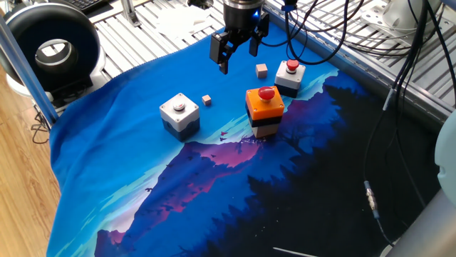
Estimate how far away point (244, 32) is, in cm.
66.0
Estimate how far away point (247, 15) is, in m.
0.611
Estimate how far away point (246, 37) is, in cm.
68.7
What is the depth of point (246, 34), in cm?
68.2
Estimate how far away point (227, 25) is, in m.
0.642
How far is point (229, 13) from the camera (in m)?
0.621
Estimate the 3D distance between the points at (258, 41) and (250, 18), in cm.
10.8
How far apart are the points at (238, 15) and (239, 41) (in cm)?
6.9
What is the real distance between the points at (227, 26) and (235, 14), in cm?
3.7
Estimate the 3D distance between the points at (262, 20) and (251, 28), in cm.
4.4
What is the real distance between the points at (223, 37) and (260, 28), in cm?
13.4
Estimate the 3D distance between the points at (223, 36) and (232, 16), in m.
0.041
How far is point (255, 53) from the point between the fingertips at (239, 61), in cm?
4.4
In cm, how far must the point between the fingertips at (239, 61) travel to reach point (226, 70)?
4.9
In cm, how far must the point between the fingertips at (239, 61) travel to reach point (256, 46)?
5.0
